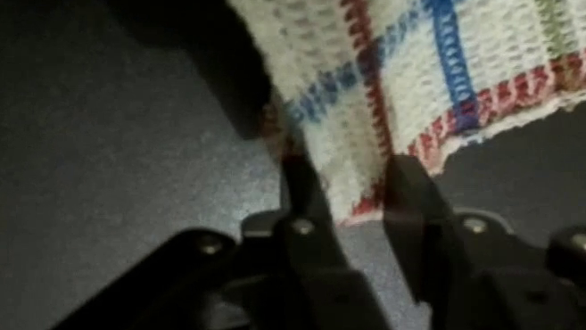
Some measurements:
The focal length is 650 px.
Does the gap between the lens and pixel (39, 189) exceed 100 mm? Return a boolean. True
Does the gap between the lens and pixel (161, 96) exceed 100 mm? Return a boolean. True
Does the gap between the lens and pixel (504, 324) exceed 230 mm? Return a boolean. False
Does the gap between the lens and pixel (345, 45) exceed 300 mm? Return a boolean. False
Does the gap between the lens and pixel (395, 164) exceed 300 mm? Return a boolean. False
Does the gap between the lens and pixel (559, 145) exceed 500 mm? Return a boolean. False
